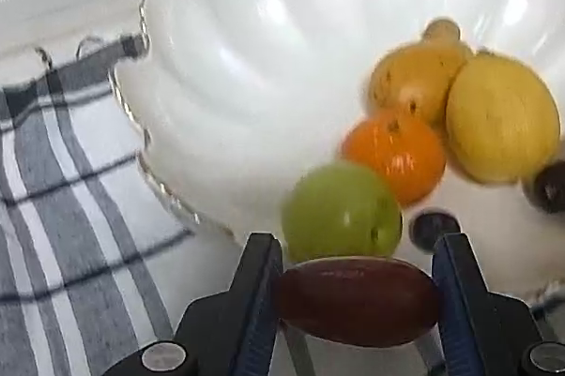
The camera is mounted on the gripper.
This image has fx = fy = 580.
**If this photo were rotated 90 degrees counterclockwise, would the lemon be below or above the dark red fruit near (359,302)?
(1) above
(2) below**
1

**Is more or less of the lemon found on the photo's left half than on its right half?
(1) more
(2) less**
2

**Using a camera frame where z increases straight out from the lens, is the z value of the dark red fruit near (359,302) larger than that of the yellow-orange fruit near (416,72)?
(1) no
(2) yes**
1

